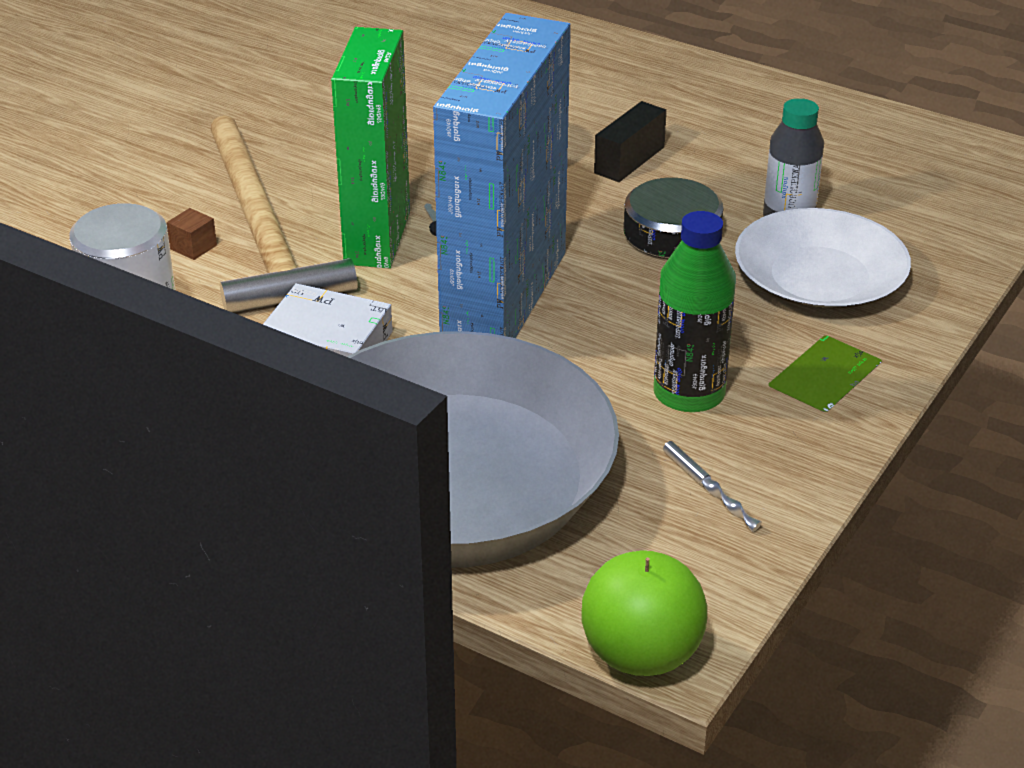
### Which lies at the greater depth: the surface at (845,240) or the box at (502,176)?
surface at (845,240)

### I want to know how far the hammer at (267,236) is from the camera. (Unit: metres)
1.55

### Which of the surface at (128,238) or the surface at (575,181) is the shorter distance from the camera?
surface at (128,238)

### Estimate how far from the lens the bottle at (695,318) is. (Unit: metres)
1.35

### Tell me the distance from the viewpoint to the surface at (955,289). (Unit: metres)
1.54

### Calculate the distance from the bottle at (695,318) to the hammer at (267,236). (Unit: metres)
0.40

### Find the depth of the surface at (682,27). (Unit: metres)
3.33

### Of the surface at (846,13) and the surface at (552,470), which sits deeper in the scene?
surface at (846,13)

